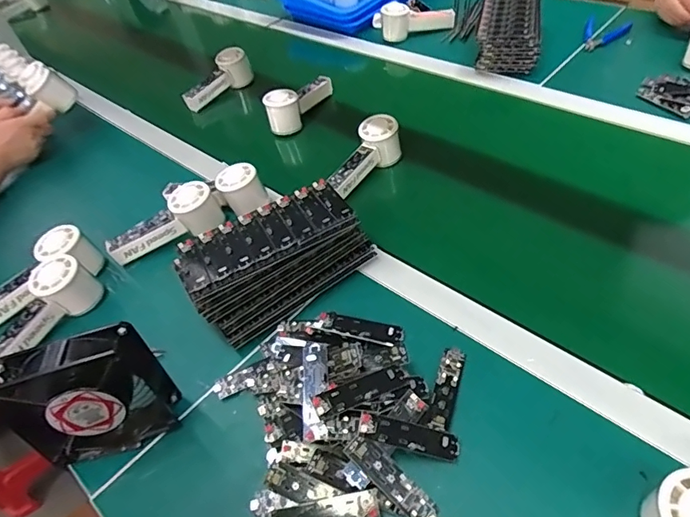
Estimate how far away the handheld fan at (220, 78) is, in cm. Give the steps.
Endpoints: (181, 96), (249, 60)
Physical size: about 14.8 cm
Apparent size = sqrt((249 - 181)^2 + (96 - 60)^2) = 77 px
Focal length: about 480 px
Distance = focal length * physical size / apparent size = 480 * 14.8 / 77 = 92.3 cm
